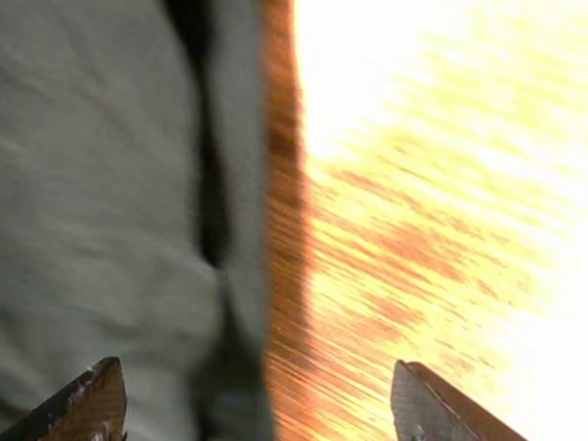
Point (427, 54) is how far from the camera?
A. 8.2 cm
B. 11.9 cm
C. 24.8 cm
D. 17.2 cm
A.

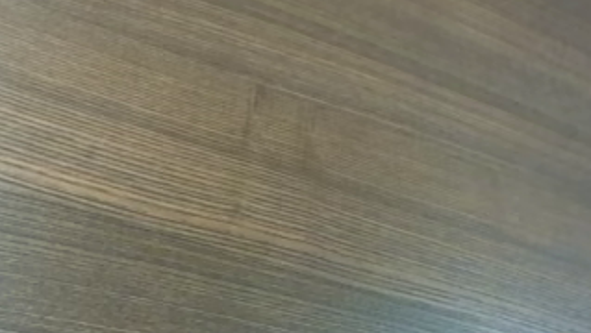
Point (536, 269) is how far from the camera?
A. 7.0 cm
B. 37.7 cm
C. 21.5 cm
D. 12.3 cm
B.

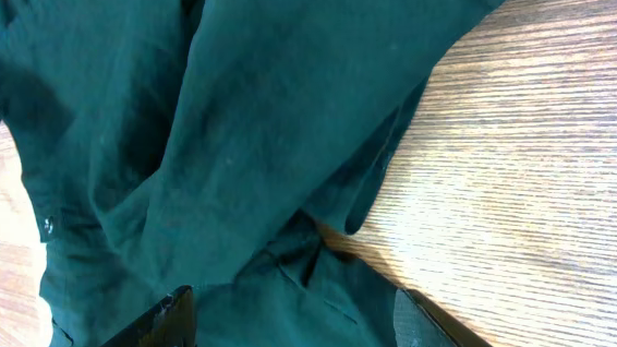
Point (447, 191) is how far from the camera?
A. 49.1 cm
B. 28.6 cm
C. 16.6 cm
C.

